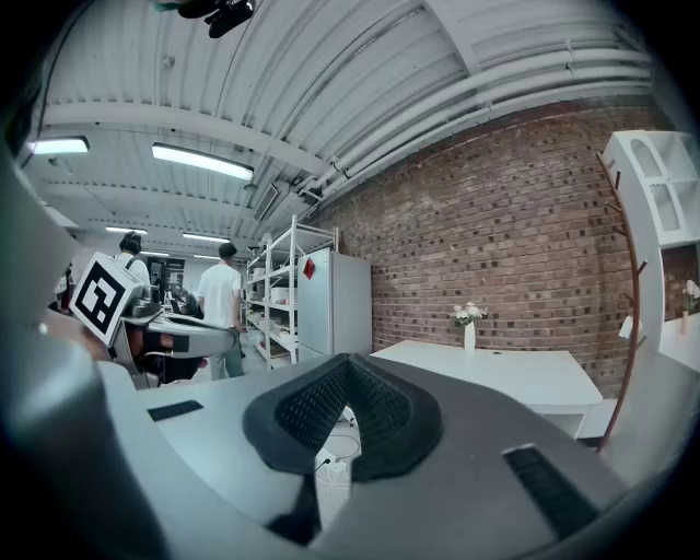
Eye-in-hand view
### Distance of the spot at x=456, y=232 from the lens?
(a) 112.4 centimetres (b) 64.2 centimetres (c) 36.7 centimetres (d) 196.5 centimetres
a

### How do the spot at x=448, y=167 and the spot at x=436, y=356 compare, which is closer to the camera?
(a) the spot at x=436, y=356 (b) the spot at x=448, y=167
a

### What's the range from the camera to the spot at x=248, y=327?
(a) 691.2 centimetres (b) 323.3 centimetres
b

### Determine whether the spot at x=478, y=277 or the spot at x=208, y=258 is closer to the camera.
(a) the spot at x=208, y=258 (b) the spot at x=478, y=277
b

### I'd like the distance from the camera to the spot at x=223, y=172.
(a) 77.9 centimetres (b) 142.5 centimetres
b

